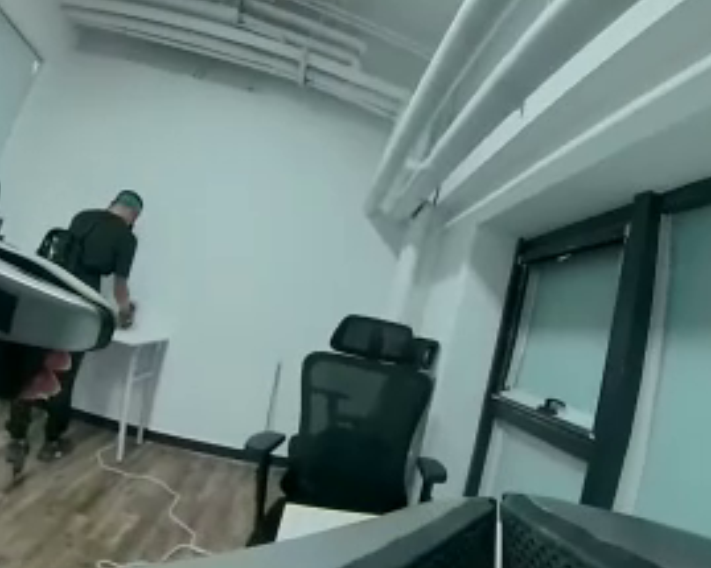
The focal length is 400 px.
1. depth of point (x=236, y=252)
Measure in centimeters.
300.1 centimeters.
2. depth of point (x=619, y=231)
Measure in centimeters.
123.3 centimeters.
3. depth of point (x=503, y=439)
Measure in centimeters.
184.5 centimeters.
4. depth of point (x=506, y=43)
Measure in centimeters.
206.2 centimeters.
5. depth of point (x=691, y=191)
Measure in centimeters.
92.9 centimeters.
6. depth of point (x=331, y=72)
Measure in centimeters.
275.0 centimeters.
